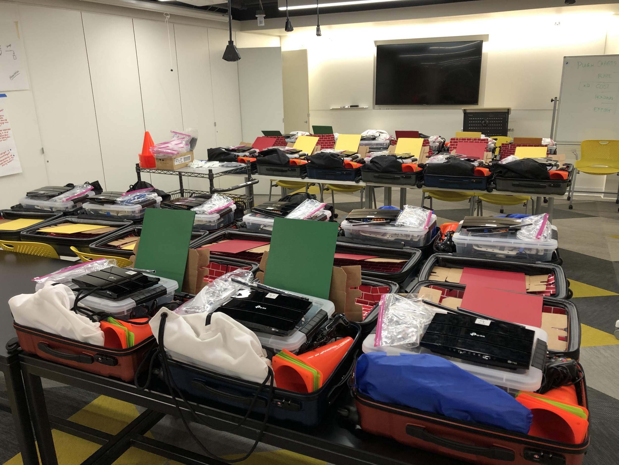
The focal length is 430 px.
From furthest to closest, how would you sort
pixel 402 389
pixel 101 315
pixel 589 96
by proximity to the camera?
1. pixel 589 96
2. pixel 101 315
3. pixel 402 389

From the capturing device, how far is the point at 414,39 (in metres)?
7.62

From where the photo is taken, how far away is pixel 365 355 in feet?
2.95

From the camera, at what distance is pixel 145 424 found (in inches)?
71.2

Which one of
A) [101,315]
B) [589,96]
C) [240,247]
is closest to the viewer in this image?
[101,315]

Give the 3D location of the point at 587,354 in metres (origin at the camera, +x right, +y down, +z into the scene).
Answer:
(1.63, 0.71, 2.51)

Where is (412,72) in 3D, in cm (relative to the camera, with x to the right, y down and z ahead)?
(185, -288, 771)

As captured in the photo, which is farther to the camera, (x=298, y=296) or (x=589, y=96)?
(x=589, y=96)

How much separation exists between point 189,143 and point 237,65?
4.31 m

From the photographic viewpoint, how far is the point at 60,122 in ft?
15.7

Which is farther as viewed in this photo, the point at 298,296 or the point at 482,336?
the point at 298,296

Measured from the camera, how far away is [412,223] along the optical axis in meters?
1.99

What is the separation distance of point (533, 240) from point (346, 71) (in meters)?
7.23

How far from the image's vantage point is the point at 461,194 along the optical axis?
13.5 feet

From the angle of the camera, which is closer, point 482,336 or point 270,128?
point 482,336

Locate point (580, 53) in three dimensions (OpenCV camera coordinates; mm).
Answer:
(4205, -2775, 6648)

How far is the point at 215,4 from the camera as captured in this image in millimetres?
6410

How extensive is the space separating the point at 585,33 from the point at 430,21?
2.37 m

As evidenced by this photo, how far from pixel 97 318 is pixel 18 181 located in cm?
410

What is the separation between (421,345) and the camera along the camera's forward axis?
3.05 ft

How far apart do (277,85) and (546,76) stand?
4.35m

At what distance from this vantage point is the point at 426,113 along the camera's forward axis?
309 inches

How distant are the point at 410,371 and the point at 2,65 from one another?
4.94 m
